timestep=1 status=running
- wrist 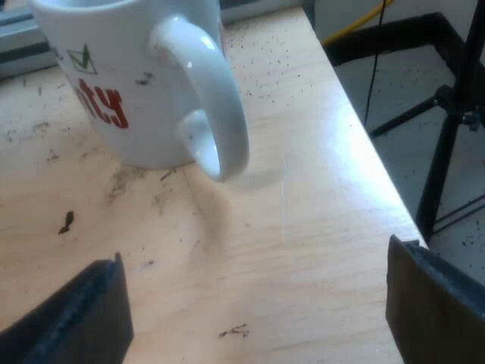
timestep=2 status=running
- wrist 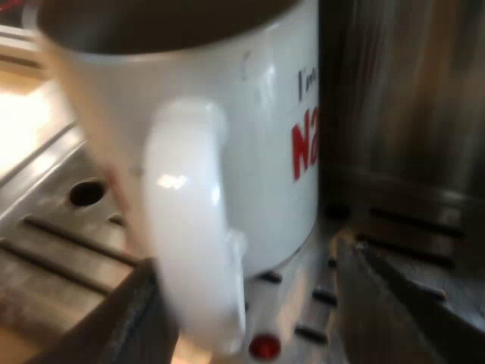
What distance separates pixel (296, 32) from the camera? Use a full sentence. The depth at pixel (296, 32) is 116 mm.
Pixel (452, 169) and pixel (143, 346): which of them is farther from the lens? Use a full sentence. Of pixel (452, 169) and pixel (143, 346), the one farther from the camera is pixel (452, 169).
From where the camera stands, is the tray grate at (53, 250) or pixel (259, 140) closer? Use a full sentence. Between the tray grate at (53, 250) and pixel (259, 140), the one that comes first in depth is pixel (259, 140).
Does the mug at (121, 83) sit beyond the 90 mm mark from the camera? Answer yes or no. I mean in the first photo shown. yes
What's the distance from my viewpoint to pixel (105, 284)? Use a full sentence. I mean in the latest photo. Pixel (105, 284) sits 179 mm from the camera.
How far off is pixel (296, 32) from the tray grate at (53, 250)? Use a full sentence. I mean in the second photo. The tray grate at (53, 250) and pixel (296, 32) sit about 137 mm from each other.
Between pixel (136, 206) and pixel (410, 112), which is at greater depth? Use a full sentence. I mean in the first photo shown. Of pixel (136, 206) and pixel (410, 112), the one with the larger depth is pixel (410, 112).
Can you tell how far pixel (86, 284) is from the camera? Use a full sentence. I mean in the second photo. Relative to the camera, pixel (86, 284) sits at a depth of 180 mm.
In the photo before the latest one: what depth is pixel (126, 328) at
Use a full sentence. The distance between the lens and pixel (126, 328) is 105 mm.
